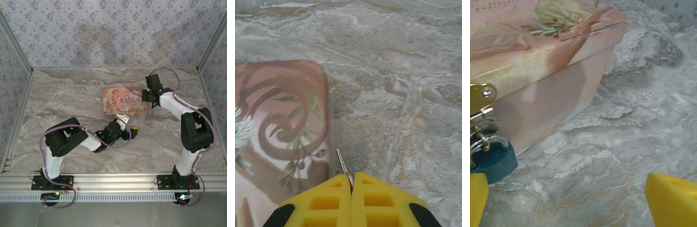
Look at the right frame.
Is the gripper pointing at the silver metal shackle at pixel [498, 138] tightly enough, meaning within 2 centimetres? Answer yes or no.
No
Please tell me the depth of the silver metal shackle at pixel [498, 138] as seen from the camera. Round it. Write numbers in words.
Nine centimetres
